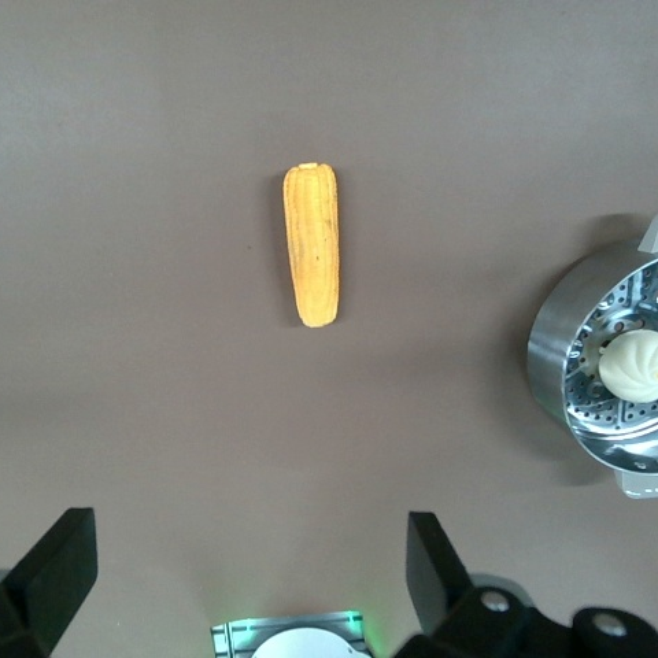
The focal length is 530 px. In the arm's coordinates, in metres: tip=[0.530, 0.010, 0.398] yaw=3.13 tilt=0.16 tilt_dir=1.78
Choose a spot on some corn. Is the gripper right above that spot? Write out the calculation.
Corn: at (310, 184)
Going straight down, the gripper lands at: (262, 286)
Gap right in the picture: about 0.046 m
Gap up in the picture: about 0.101 m
Picture right, in the arm's axes = (cos(yaw), sin(yaw)) = (cos(3.13), sin(3.13)) = (-1.000, 0.012)
Picture up, in the arm's axes = (-sin(yaw), cos(yaw)) = (-0.012, -1.000)
Move = gap right * picture right + gap up * picture up = 0.046 * (-1.000, 0.012) + 0.101 * (-0.012, -1.000) = (-0.047, -0.100) m
Goal = tip + move = (0.530, 0.010) + (-0.047, -0.100) = (0.483, -0.090) m
Distance to move = sqrt((-0.047)^2 + (-0.100)^2) = 0.110 m
Lined up (within 0.02 m)? 0.110 >= 0.02, so no
